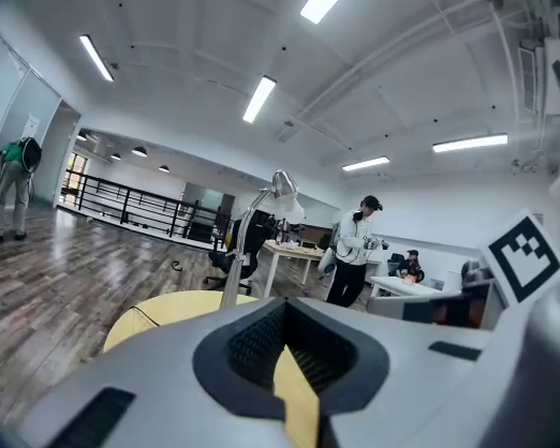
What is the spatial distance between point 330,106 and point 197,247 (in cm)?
421.9

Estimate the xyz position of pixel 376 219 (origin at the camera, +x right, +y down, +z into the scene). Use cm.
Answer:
(270.3, -12.0, 416.7)

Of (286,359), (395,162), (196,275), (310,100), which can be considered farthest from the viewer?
(395,162)

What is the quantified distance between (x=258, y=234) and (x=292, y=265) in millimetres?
3104

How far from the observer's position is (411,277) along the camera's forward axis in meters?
1.421

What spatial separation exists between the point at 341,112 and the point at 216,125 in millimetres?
2974

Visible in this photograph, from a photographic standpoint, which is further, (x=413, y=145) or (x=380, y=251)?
(x=380, y=251)

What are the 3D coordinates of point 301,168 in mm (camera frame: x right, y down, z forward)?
(650, -1638, 4609)

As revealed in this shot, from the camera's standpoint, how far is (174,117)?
10.170 feet

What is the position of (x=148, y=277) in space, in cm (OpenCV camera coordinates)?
(-164.2, 67.9, 167.6)

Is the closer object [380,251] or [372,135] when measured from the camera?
[372,135]

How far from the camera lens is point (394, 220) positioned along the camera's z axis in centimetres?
370.5

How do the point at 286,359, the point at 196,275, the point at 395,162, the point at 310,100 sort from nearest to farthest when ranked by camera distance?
the point at 286,359
the point at 196,275
the point at 310,100
the point at 395,162

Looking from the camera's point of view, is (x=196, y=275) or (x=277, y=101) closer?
(x=196, y=275)

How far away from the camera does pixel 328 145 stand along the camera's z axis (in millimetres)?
3941

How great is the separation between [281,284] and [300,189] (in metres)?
2.828

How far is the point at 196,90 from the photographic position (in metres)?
2.940

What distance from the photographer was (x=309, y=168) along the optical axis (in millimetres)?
4697

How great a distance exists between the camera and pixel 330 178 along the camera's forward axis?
5.032m

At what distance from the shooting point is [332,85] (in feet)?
6.859

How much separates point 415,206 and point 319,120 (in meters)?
3.104

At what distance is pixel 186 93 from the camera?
304.0 centimetres

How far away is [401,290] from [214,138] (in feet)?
14.928
